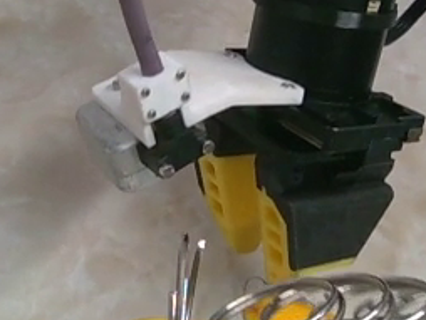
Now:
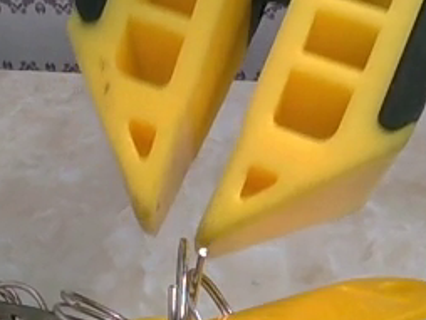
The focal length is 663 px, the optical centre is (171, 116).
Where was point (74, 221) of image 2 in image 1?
[201, 30]
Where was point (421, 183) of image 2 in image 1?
out of view
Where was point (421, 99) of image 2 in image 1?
moved
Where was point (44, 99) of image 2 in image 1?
out of view
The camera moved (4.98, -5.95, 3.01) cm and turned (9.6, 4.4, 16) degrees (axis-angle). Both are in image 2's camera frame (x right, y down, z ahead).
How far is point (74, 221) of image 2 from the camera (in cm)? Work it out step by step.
In image 1: (201, 30)
Lens distortion: small
Without the rotation = (201, 30) rotated by (-9.6, -4.4, -16) degrees = (141, 142)
Shift in y = 142 − 221 = -79 px
Pixels from centre = 142 − 116 = 26 px
Depth = (focal length × move down − pixels from centre × move ahead) ÷ shift = (663 × (-5.95) − 26 × 3.01) ÷ (-79) = (-3944.85 − 78.26) ÷ (-79) = -4023.11 ÷ (-79) = 50.9 cm
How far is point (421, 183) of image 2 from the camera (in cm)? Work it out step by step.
In image 1: out of view, so can't triangulate
Estimated depth ≈ 50.7 cm
